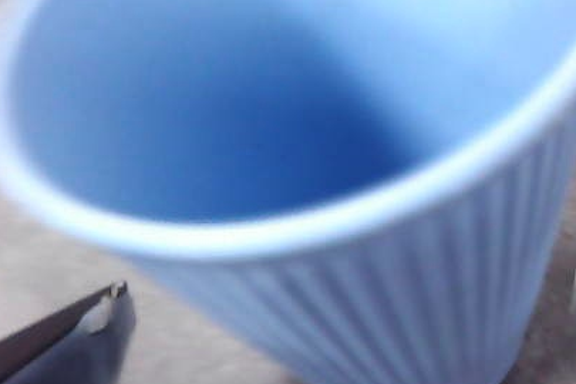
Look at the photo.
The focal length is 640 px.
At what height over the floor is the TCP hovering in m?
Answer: 0.035 m.
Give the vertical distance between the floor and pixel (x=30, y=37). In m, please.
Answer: 0.106 m.
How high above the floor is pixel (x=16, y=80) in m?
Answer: 0.106 m.
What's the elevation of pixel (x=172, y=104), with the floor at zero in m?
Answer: 0.080 m.
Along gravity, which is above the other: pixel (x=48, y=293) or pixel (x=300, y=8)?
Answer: Pixel (x=300, y=8).
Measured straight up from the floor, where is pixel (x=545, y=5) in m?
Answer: 0.088 m.
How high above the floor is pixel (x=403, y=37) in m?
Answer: 0.069 m.
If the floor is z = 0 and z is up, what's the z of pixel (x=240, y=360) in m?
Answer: 0.000 m.
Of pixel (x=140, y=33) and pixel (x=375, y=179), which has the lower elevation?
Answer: Pixel (x=375, y=179).
